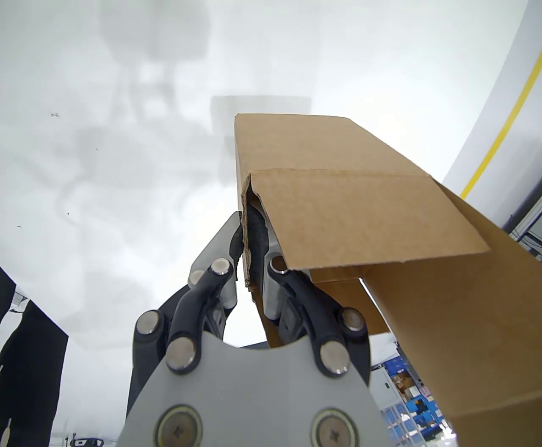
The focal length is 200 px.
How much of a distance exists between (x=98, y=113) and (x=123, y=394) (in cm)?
357.7

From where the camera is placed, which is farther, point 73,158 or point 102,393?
point 102,393

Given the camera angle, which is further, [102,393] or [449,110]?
[102,393]

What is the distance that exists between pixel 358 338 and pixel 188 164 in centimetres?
19.3

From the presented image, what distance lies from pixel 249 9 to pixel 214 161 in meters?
0.123

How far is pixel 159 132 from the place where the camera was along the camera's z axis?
175 millimetres

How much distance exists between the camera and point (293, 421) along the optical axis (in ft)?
0.144

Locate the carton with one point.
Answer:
[359, 211]

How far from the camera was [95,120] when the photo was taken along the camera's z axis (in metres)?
0.156

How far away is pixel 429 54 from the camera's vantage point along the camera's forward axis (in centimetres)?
19.0

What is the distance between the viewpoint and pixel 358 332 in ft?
0.213

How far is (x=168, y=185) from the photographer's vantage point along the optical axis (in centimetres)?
20.5

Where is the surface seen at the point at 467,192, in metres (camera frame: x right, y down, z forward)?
(1.555, -0.173, 1.455)

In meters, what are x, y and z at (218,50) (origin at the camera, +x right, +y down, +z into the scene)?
(-0.036, -0.127, 0.151)

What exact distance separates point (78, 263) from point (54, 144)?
0.147 meters

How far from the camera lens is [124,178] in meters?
0.190

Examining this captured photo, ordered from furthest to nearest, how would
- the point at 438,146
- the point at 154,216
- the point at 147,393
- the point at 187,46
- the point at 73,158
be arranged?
the point at 438,146 > the point at 154,216 > the point at 73,158 > the point at 187,46 > the point at 147,393

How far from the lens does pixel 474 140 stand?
45.27 inches
